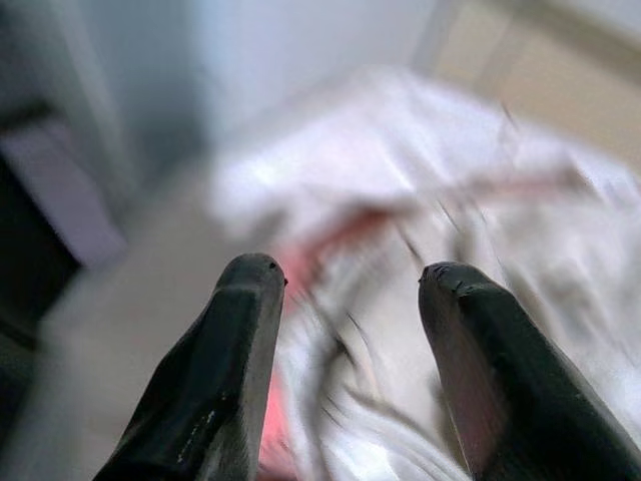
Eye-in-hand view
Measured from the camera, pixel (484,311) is 72 millimetres away.
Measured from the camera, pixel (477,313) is 72 millimetres away.
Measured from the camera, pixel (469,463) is 73 millimetres away.
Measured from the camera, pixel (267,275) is 87 millimetres away.
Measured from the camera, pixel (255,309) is 73 millimetres away.
